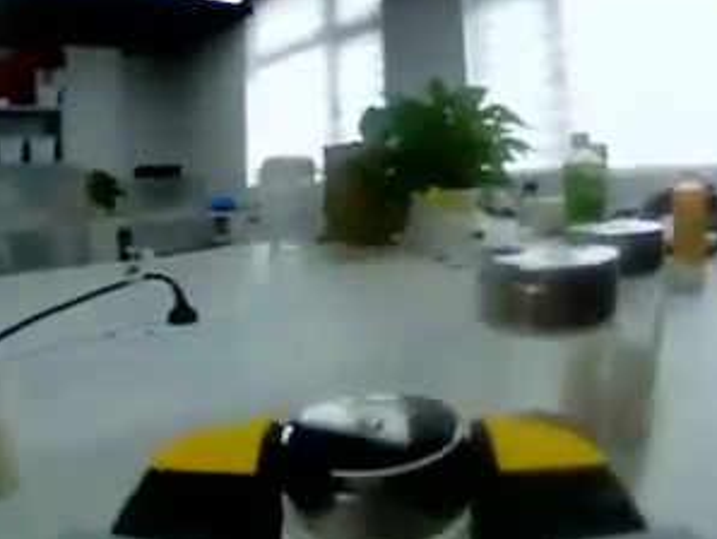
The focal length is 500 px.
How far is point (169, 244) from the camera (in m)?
2.256
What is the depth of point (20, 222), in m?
1.176
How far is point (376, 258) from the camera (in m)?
0.996
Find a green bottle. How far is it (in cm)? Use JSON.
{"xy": [583, 169], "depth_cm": 69.1}
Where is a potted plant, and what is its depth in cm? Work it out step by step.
Location: (443, 145)
Edge pixels: (387, 207), (483, 87)
Span in pixels = sqrt((483 - 387)^2 + (207 - 87)^2) = 154 px
Actual span ≈ 33.9 cm
Depth = focal length * actual span / span in pixels = 500 * 33.9 / 154 = 110.1 cm
